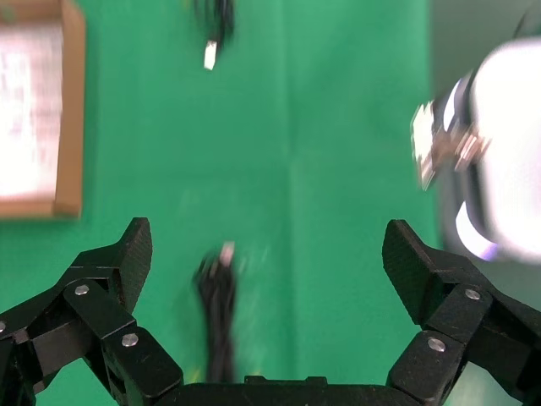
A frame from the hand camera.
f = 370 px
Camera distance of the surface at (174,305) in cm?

38.2

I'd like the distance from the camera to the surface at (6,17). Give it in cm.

38.7

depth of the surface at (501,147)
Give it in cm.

38.3

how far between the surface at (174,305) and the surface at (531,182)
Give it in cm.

38.3

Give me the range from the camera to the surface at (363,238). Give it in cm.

38.8

